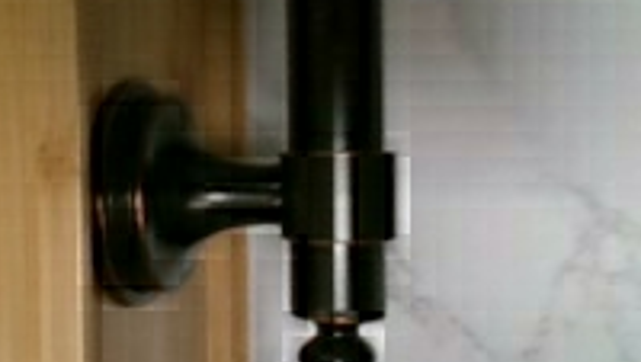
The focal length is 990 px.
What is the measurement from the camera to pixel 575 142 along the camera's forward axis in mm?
284

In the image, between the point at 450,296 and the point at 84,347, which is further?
the point at 450,296

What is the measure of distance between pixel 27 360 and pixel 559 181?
166 millimetres

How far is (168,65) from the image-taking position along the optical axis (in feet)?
0.806

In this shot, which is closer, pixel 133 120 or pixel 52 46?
pixel 52 46

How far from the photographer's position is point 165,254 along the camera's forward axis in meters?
0.205

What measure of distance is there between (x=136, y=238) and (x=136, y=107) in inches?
1.12

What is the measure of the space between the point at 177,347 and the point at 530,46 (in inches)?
5.14

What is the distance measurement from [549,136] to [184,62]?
0.350 ft

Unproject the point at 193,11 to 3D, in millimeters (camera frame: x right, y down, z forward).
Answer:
(-34, -46, 264)

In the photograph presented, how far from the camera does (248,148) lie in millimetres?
299

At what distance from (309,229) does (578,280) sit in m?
0.112

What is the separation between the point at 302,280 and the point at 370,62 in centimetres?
4.8

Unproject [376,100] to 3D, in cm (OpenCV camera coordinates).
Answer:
(1.2, -1.7, 20.9)

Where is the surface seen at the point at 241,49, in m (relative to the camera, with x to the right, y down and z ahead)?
(-0.024, -0.039, 0.296)

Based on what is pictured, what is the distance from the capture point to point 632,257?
11.12 inches

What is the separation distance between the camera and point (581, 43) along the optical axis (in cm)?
28.3

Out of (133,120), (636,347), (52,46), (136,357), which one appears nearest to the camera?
(52,46)

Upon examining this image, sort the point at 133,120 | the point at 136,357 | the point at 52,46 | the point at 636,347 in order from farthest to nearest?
the point at 636,347
the point at 136,357
the point at 133,120
the point at 52,46

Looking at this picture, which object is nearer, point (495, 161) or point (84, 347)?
point (84, 347)

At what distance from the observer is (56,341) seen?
0.175m

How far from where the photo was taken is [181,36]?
0.836 feet

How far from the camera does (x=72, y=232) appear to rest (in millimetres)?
174
